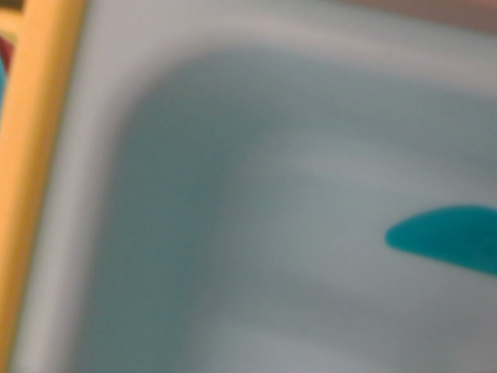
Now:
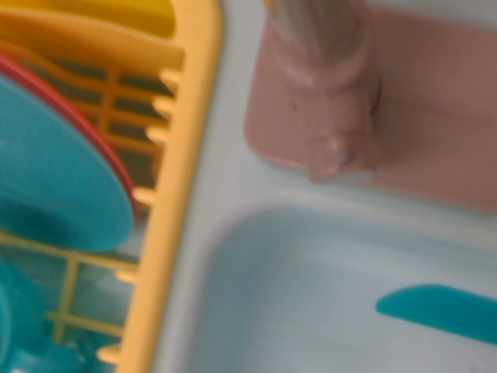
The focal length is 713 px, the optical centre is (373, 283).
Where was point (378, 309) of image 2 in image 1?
[385, 242]
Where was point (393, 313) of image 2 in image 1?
[407, 248]
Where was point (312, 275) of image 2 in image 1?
[293, 194]
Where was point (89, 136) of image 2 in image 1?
out of view
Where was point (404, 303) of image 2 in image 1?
[425, 233]
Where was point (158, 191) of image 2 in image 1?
[27, 11]
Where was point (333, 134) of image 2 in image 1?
out of view
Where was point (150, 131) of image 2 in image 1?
out of view
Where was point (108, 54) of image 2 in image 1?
out of view
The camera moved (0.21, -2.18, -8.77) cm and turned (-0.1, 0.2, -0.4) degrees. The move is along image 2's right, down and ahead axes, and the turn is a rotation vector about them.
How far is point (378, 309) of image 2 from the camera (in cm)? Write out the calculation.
In image 1: (385, 242)
Lens distortion: small
With the camera's turn undone = (385, 242) rotated by (0.1, -0.2, 0.4) degrees = (383, 241)
Disparity in y = 241 - 309 = -68 px
Pixels from centre = 241 - 283 = -42 px
Depth = (focal length * move down - pixels from centre * move ahead) / disparity = (713 * (-2.18) - (-42) * (-8.77)) / (-68) = (-1554.34 - 368.34) / (-68) = -1922.68 / (-68) = 28.3 cm
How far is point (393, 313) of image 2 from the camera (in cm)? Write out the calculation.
In image 1: (407, 248)
Lens distortion: small
With the camera's turn undone = (407, 248) rotated by (0.1, -0.2, 0.4) degrees = (405, 247)
Disparity in y = 247 - 313 = -66 px
Pixels from centre = 247 - 283 = -36 px
Depth = (focal length * move down - pixels from centre * move ahead) / disparity = (713 * (-2.18) - (-36) * (-8.77)) / (-66) = (-1554.34 - 315.72) / (-66) = -1870.06 / (-66) = 28.3 cm
